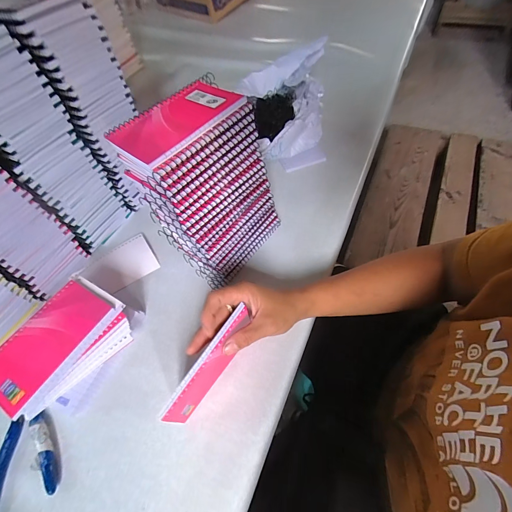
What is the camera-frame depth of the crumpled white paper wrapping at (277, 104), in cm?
53.2
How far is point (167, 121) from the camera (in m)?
0.293
